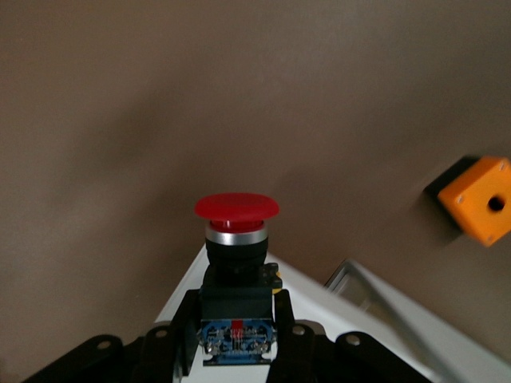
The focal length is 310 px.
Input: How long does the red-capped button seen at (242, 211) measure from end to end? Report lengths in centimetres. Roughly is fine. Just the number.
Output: 4
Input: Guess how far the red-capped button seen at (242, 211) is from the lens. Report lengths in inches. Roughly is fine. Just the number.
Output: 5
